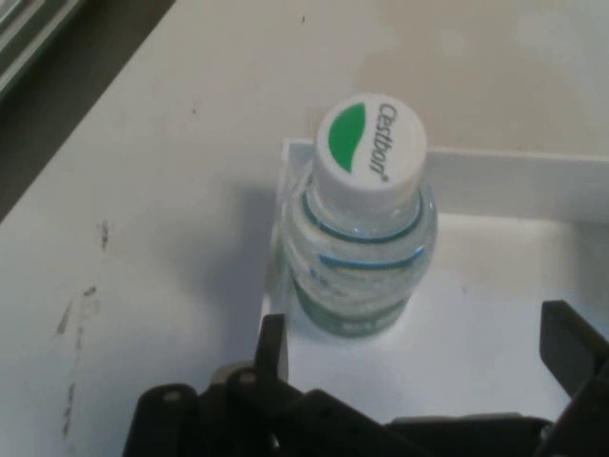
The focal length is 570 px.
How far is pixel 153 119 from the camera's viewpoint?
377 millimetres

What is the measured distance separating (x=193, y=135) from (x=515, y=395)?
24.6 centimetres

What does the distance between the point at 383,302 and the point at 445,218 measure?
12.4 cm

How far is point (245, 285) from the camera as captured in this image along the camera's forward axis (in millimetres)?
335

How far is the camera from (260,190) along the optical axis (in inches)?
14.08

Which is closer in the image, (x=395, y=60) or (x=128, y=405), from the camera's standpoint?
(x=128, y=405)

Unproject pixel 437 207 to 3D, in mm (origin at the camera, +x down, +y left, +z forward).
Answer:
(-12, -79, 345)

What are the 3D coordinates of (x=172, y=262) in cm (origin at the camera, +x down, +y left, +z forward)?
(2.0, 7.8, 34.0)

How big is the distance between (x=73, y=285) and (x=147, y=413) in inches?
9.65

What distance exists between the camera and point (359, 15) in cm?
40.7

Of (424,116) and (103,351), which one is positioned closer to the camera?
(103,351)

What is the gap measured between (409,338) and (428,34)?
21.3 cm

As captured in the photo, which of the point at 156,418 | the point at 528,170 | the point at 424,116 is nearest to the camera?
the point at 156,418

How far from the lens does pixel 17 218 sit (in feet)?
1.154

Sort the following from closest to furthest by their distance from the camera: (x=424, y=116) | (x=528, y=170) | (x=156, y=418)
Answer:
(x=156, y=418), (x=528, y=170), (x=424, y=116)

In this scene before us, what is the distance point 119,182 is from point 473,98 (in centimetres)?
23.5

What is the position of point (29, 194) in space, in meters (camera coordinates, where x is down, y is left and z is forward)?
(-0.020, 0.170, 0.358)

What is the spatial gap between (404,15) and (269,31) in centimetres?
9.6

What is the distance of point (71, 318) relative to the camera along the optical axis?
1.078ft

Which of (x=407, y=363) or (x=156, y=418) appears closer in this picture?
(x=156, y=418)

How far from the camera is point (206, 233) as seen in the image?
0.347 m

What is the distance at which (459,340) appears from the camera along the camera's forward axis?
0.323 m

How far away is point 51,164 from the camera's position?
0.365 meters
